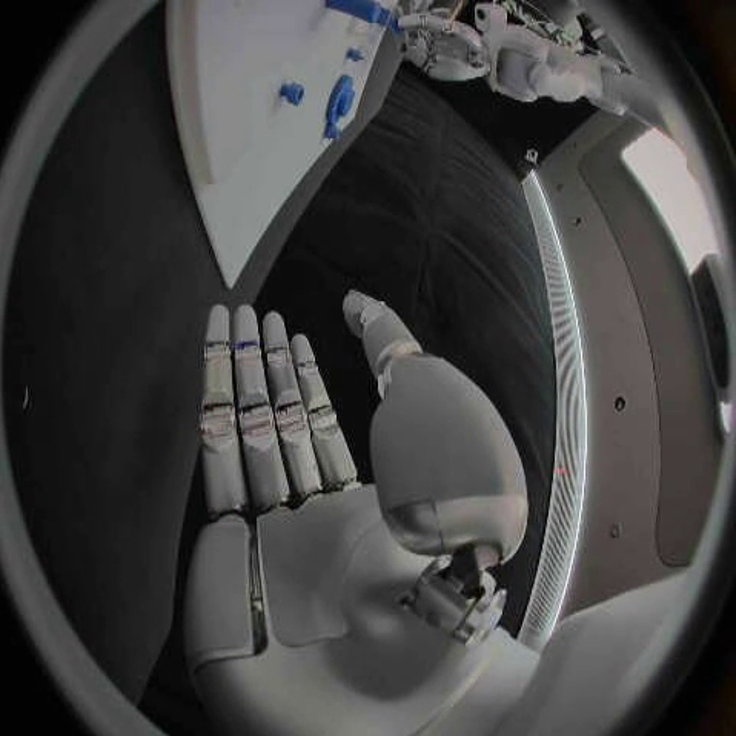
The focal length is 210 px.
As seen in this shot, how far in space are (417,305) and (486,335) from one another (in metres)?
0.423

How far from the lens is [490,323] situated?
95.8 cm

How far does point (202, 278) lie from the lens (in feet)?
0.443

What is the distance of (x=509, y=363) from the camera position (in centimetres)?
96.2

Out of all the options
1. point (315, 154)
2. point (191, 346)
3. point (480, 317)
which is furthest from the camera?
point (480, 317)

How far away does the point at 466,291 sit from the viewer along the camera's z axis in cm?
92.9

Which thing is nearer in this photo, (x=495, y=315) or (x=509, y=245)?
(x=495, y=315)

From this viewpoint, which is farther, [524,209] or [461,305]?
[524,209]

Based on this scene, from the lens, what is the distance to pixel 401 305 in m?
0.764

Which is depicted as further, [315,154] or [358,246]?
[358,246]

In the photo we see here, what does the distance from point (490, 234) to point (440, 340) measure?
36.64 inches

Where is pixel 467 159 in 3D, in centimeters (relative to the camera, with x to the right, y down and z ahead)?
(91.3, -150.3, 136.1)

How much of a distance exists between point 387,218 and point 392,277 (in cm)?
25.5

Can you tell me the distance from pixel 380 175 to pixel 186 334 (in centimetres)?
108.6

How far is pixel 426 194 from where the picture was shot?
978mm

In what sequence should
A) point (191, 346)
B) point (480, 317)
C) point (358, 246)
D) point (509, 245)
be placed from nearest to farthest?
point (191, 346) < point (358, 246) < point (480, 317) < point (509, 245)

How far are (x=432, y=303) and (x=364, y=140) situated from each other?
0.883 m

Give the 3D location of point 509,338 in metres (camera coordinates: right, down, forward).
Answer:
(0.799, -0.132, 1.000)

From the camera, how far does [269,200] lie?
0.183 metres

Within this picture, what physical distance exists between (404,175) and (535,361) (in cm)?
120.9

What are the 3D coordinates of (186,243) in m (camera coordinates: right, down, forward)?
(-0.129, -0.072, 0.101)

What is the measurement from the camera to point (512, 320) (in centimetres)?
104.9

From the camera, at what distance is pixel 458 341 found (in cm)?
84.4
